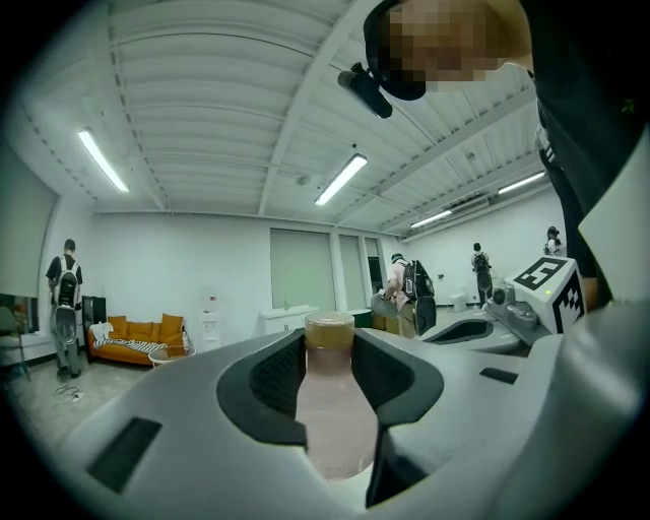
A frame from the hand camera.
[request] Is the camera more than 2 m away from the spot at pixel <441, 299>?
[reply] yes
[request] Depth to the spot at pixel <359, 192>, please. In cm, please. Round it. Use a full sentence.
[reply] Along the camera's viewing axis, the spot at pixel <359, 192> is 321 cm out.
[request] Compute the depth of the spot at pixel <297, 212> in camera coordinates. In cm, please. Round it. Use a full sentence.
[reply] From where the picture was taken, the spot at pixel <297, 212> is about 375 cm away.
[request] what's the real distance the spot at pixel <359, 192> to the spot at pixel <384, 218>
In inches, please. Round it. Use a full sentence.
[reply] The distance separating the spot at pixel <359, 192> and the spot at pixel <384, 218> is roughly 74 in.
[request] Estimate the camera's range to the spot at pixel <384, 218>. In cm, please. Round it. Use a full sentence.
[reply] From the viewpoint of this photo, the spot at pixel <384, 218> is 467 cm away.
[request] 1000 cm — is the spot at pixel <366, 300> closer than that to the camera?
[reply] yes
